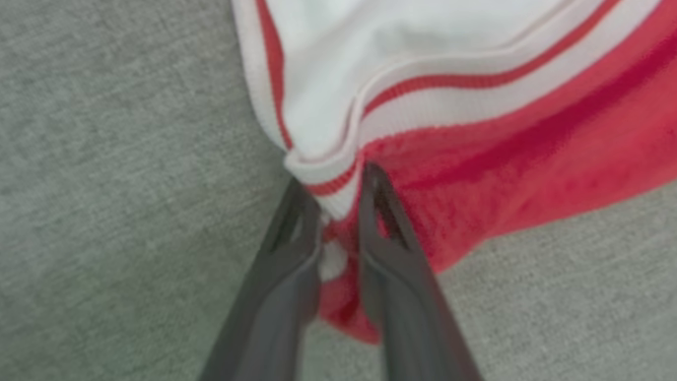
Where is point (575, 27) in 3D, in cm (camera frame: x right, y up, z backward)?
(4.5, 3.1, -8.9)

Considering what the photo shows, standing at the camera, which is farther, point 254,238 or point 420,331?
point 254,238

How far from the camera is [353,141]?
0.088m

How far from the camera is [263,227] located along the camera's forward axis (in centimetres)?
9.7

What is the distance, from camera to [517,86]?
9.2 cm

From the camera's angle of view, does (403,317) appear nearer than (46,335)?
Yes

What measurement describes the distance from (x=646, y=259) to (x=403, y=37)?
0.278 feet

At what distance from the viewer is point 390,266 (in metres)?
0.078

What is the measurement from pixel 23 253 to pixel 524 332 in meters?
0.112

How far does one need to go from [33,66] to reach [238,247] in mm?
50

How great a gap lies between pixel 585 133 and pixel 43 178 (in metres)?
0.106

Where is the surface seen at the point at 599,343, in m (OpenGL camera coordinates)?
(0.067, -0.039, -0.127)

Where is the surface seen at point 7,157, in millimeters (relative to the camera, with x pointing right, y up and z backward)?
(-60, 6, -84)

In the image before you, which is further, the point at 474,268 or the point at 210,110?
the point at 474,268

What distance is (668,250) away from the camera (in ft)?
0.395

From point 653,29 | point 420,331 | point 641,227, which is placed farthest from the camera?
point 641,227

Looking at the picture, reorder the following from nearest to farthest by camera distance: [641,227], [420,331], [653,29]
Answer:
1. [420,331]
2. [653,29]
3. [641,227]

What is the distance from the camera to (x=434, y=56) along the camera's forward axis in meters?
0.088

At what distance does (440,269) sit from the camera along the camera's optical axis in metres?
0.107

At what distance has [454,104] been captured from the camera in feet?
0.301

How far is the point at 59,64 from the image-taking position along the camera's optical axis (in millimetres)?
81

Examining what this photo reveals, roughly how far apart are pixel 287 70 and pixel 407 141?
0.088 ft
